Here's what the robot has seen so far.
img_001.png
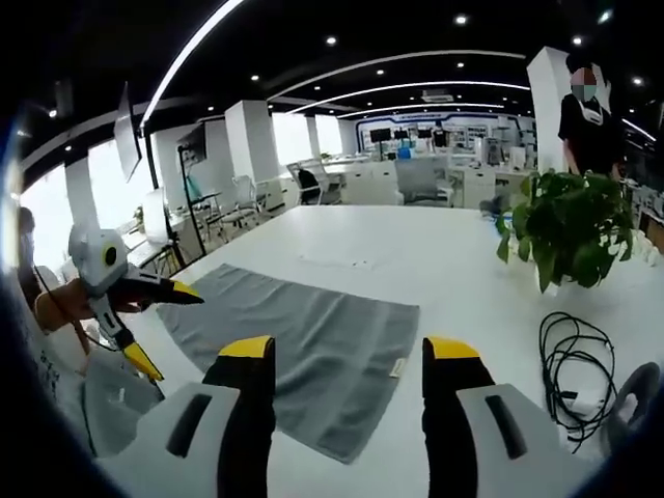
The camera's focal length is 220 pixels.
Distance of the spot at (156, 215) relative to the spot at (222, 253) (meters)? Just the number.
0.40
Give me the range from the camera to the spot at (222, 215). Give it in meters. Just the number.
3.11
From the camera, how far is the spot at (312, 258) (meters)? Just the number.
0.71
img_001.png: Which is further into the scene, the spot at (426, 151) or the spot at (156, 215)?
spot at (426, 151)
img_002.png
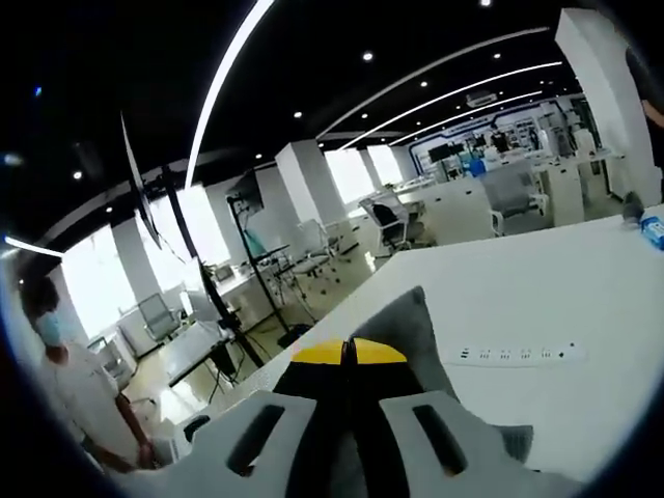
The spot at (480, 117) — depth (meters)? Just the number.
4.33
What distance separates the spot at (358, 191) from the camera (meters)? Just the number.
5.00
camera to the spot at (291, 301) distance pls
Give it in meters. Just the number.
3.17
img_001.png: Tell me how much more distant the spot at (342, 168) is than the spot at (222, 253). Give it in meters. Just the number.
2.50
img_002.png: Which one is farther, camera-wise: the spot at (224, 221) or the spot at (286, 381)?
spot at (224, 221)
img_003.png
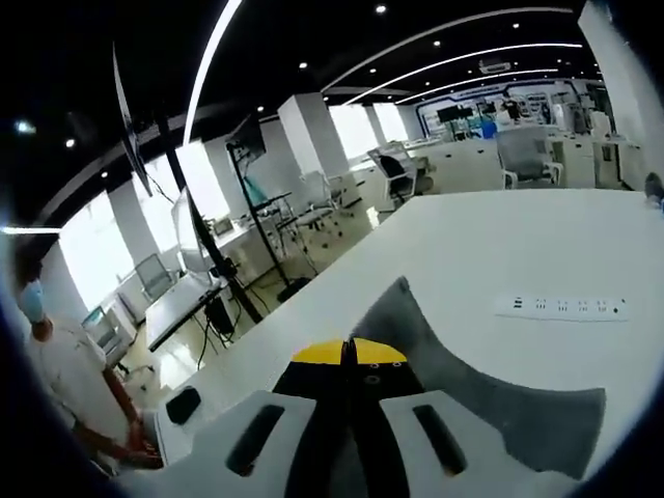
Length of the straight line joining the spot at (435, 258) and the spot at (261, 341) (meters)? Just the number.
0.42
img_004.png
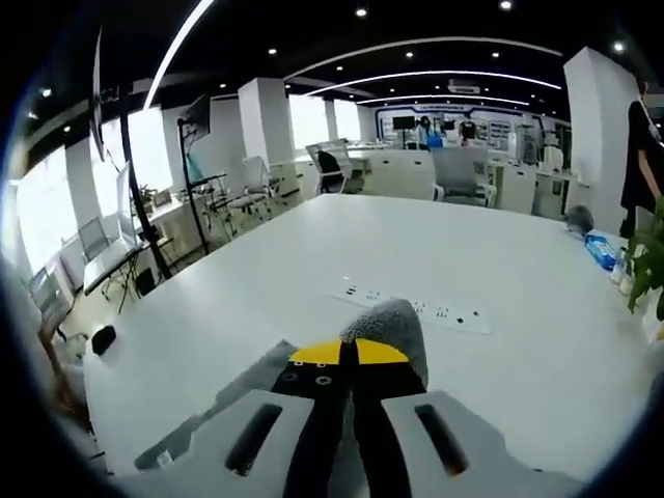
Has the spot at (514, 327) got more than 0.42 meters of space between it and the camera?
no
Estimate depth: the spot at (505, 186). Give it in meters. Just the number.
1.82
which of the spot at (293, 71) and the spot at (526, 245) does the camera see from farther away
spot at (293, 71)
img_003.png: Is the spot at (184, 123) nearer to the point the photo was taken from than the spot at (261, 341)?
no
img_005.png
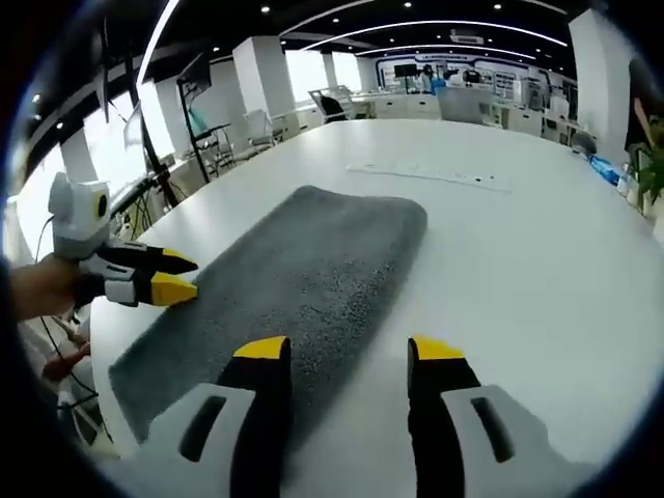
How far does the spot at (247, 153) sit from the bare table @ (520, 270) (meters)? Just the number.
3.18
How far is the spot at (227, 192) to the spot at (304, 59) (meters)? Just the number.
5.87
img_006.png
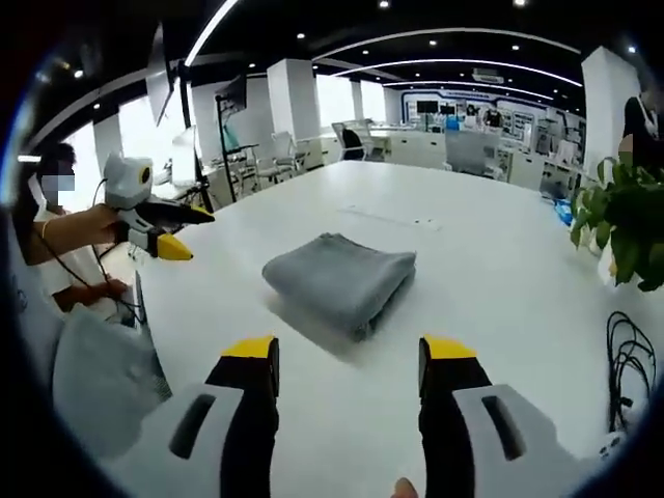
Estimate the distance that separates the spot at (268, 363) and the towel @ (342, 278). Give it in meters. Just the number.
0.21
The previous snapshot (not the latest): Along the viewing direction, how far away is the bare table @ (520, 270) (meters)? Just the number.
0.15
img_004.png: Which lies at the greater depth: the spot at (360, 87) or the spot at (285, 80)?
spot at (360, 87)
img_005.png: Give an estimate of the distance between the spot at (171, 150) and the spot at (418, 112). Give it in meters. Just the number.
4.32
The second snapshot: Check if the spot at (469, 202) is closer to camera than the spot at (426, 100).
yes
